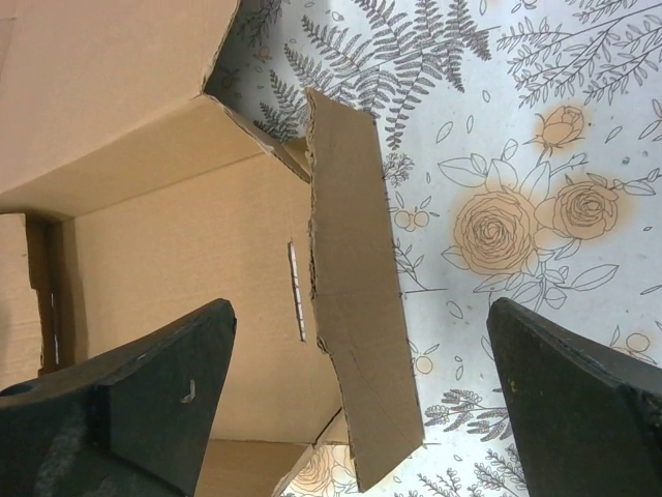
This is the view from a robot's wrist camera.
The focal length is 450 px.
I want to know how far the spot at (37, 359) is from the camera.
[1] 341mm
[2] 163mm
1
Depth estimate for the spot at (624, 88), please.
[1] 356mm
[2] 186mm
2
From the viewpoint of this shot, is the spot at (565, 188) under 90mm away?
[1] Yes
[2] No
2
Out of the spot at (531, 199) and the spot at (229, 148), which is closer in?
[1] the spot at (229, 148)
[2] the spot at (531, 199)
2
